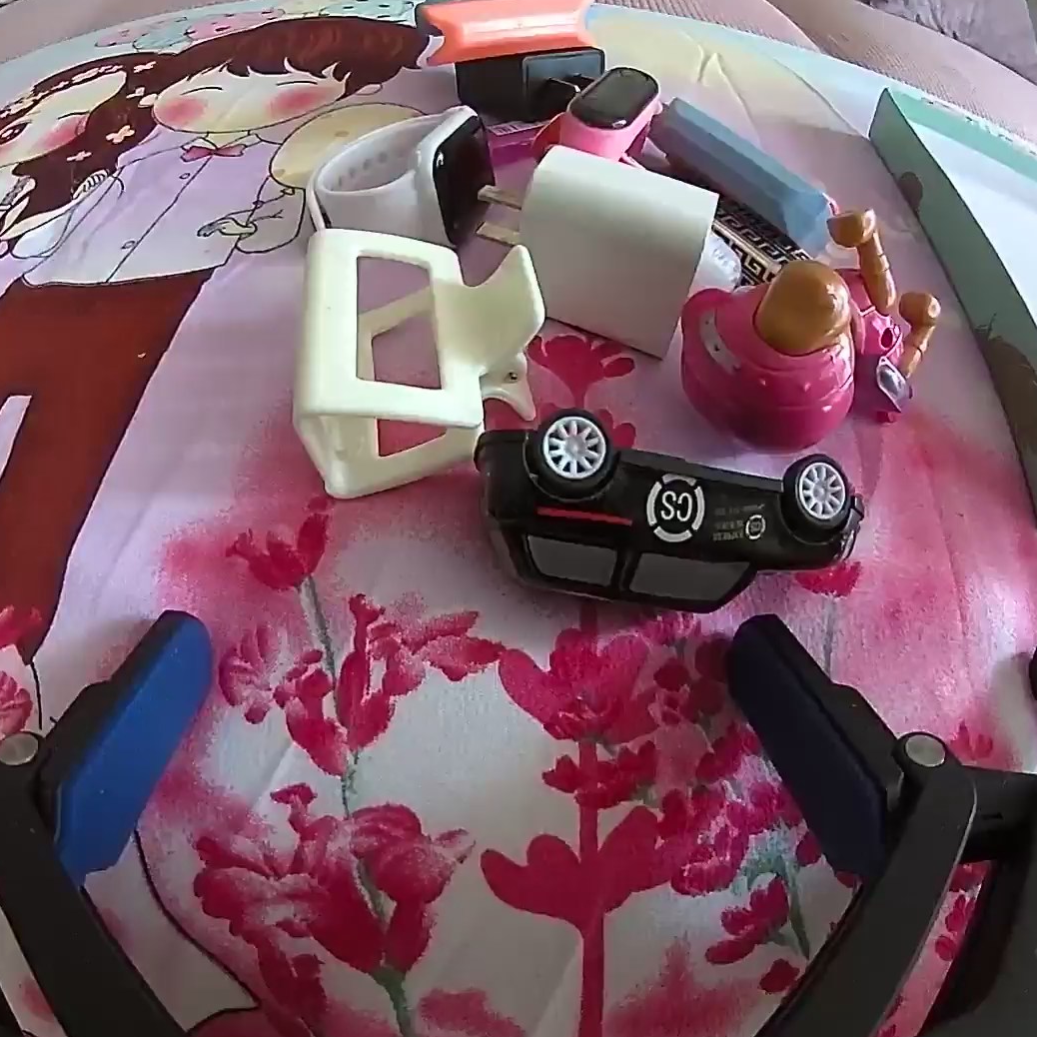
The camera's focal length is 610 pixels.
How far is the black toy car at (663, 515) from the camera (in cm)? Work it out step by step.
Actual span ~ 2.4 cm
Edges: (647, 604), (674, 457)
Span in the image = sqrt((674 - 647)**2 + (604 - 457)**2) = 149 px
Distance from the camera = focal length * actual span / span in the image = 610 * 2.4 / 149 = 9.8 cm
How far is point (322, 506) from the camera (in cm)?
12.1
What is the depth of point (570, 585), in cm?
9.6
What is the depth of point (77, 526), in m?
0.115
